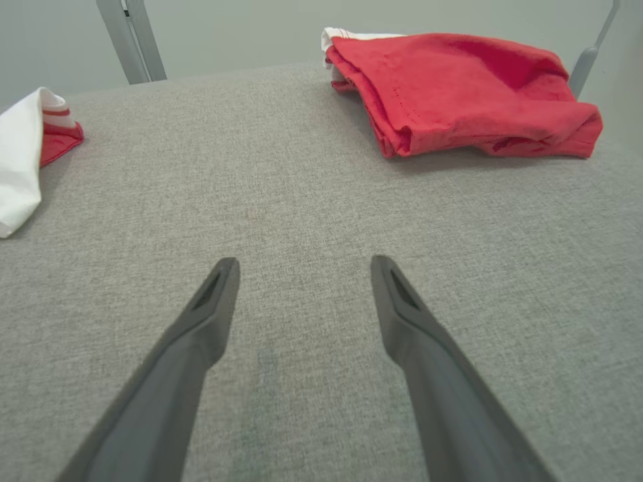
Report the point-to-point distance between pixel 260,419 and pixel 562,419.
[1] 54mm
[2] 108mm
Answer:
[2] 108mm
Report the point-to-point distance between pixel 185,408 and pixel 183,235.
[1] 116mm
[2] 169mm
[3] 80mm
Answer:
[1] 116mm
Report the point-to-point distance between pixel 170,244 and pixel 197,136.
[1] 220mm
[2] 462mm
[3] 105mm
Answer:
[3] 105mm
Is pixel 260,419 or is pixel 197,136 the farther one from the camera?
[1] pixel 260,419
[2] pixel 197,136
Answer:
[2] pixel 197,136
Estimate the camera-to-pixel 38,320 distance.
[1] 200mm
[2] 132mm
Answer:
[2] 132mm
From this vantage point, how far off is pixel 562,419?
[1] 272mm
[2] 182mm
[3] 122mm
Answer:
[3] 122mm
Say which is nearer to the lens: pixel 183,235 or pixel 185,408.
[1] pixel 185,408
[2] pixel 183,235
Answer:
[1] pixel 185,408
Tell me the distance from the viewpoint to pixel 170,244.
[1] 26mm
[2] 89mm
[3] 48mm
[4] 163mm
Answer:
[4] 163mm
